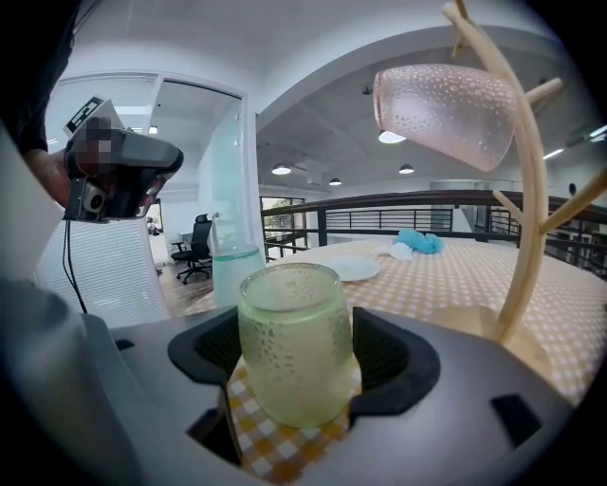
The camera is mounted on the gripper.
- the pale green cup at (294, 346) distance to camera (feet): 0.2
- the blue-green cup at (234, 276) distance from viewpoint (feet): 0.5
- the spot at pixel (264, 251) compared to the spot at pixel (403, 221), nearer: spot at pixel (264, 251)
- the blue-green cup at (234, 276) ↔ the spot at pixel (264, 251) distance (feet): 4.9
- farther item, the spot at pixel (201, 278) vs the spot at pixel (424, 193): spot at pixel (201, 278)
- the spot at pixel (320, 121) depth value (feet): 10.7
